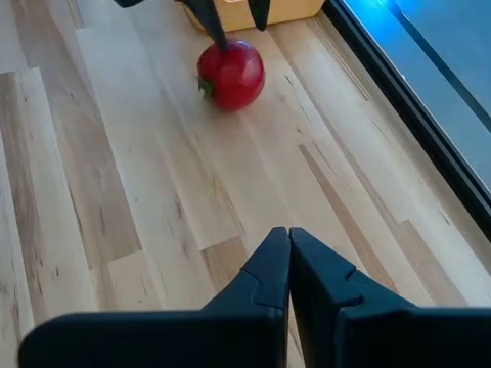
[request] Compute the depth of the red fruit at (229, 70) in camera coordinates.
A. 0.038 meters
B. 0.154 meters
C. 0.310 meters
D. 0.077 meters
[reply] C
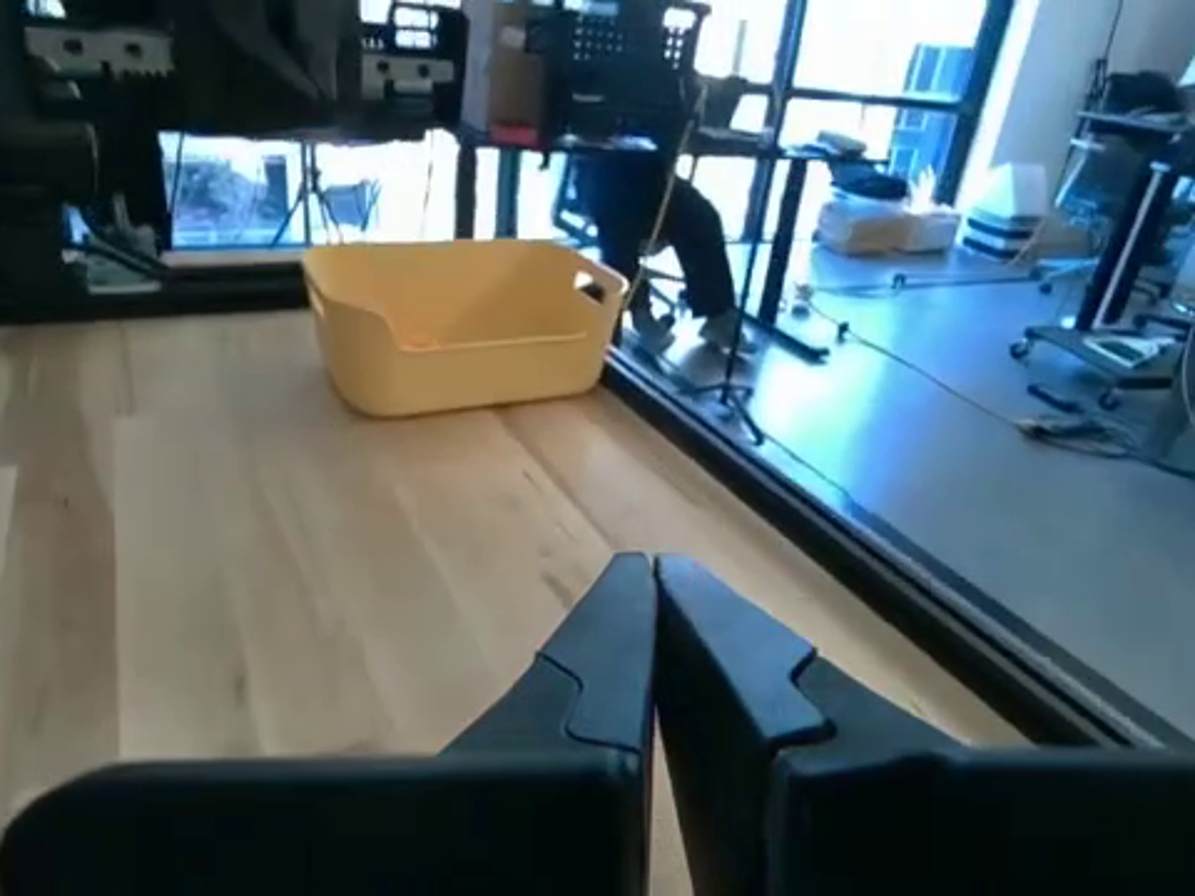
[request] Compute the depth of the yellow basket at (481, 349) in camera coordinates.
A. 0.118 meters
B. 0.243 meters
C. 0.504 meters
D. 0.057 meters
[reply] C
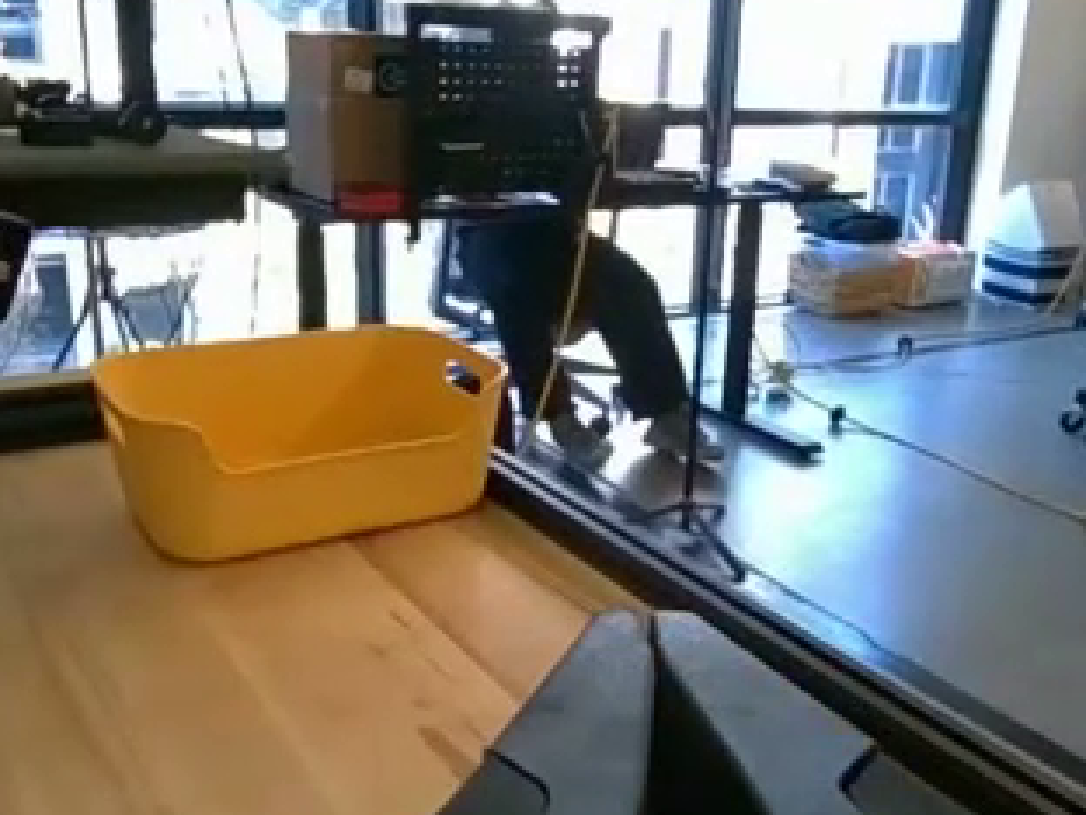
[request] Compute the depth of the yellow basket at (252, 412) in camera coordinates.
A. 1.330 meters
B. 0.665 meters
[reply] B
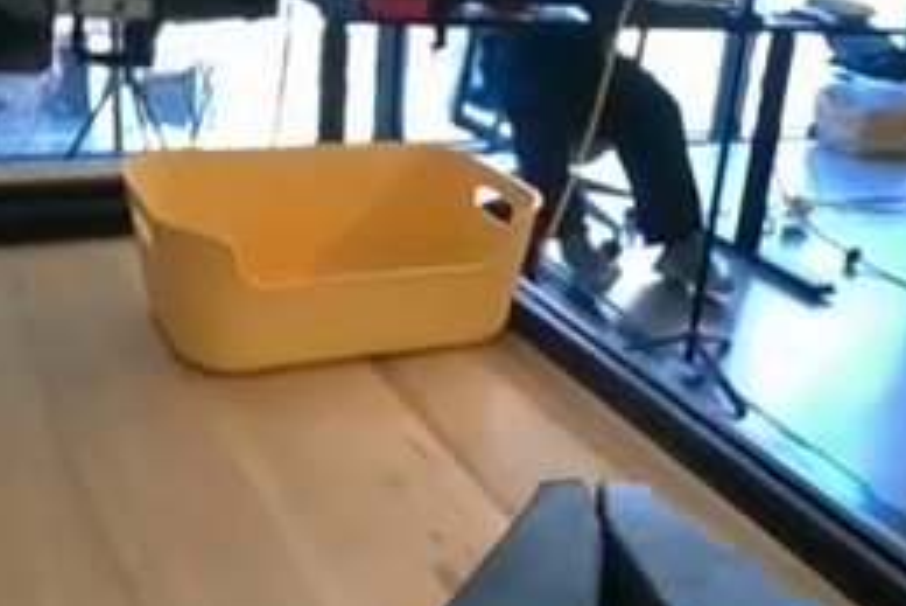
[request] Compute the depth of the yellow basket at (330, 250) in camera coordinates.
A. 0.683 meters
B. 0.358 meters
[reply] A
